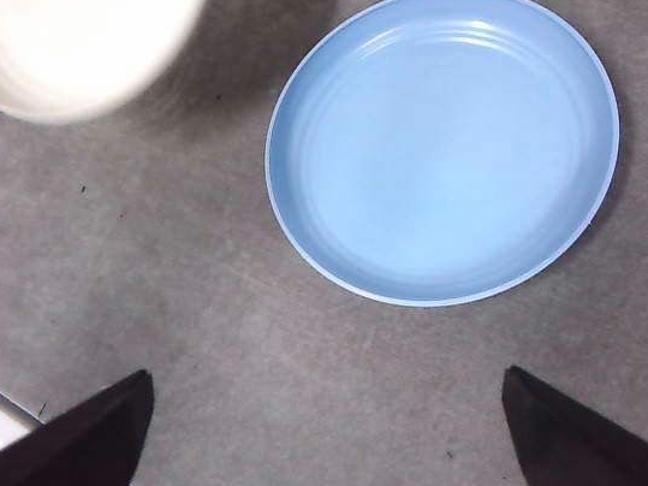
Is the white plate near (66, 35) less than 700 millimetres away from the gripper tips or not?
yes
Which way should you move, and how far in each direction, so you point directly at the blue plate near (444, 144) (mm)?
71 millimetres right / 15 millimetres up
How much more forward travel do the fingers need to be level with the blue plate near (444, 144) (mm)?
232 millimetres
